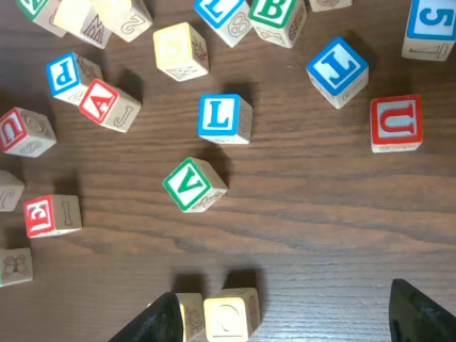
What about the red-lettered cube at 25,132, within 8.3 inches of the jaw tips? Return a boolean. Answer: False
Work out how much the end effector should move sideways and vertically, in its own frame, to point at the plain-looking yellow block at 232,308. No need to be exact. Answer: Left 0.03 metres / down 0.10 metres
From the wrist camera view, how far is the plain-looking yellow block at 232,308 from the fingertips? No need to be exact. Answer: 0.15 metres
